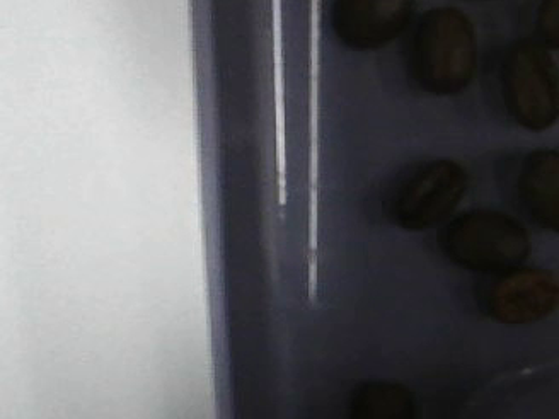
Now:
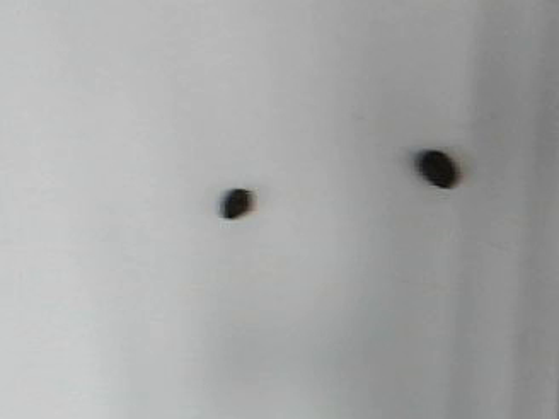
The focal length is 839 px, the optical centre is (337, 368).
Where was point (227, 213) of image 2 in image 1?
out of view
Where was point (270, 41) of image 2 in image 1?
out of view
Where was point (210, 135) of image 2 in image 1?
out of view
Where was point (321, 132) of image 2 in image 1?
out of view
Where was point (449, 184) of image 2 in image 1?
out of view
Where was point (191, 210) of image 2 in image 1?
out of view
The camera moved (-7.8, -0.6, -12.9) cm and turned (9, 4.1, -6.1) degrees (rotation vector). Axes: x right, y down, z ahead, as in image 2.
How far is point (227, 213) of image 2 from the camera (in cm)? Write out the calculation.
Same point in image 1: out of view, so can't triangulate
Estimated depth ≈ 28.2 cm
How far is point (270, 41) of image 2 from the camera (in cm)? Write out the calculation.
Same point in image 1: out of view, so can't triangulate
Estimated depth ≈ 27.1 cm
